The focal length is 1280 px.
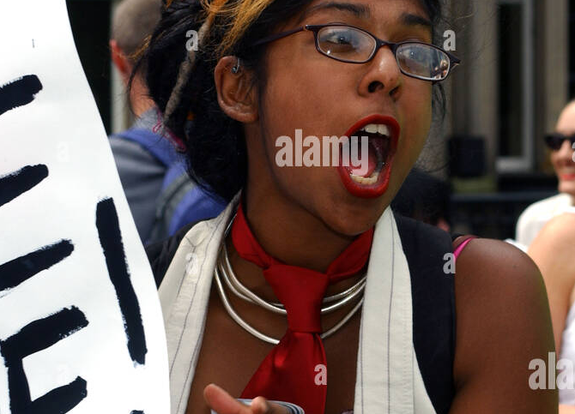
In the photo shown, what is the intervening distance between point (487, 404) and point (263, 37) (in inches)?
25.6

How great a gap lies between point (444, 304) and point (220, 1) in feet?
2.06

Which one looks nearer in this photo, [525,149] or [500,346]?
[500,346]

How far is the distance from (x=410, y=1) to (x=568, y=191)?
3.26m

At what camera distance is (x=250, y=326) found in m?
2.00

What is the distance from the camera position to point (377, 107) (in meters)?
1.88

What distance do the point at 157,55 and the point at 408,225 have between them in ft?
1.96

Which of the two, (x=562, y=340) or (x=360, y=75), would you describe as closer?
(x=360, y=75)

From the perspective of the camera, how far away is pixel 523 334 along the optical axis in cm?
191

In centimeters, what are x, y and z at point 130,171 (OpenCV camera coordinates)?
(-43, -10, 353)

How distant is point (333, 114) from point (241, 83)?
0.77 feet

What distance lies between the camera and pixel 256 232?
2.07 metres

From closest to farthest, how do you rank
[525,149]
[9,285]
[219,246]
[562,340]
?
[9,285] < [219,246] < [562,340] < [525,149]

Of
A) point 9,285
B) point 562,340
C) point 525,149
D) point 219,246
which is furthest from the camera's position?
point 525,149

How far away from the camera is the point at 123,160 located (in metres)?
3.54

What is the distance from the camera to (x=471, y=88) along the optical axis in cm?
1020

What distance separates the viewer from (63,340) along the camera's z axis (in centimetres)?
175

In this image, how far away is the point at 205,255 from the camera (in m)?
2.06

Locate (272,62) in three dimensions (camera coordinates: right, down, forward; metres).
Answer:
(-0.02, -0.22, 1.97)

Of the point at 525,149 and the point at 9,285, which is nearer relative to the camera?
the point at 9,285

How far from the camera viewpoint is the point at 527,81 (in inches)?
423

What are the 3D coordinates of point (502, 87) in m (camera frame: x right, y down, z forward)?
(1.83, -1.02, 10.85)

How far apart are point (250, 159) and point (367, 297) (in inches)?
13.5
